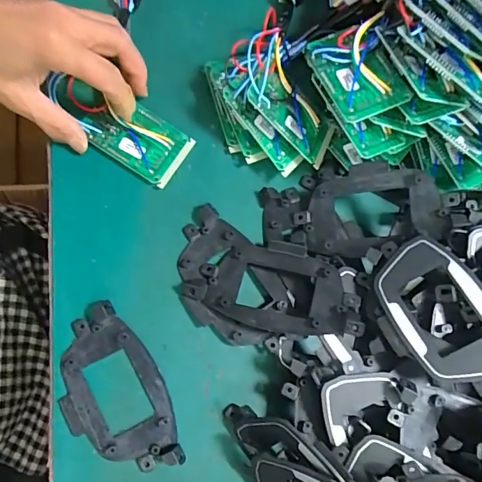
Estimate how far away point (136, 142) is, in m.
0.337
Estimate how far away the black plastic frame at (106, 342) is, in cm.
31.3
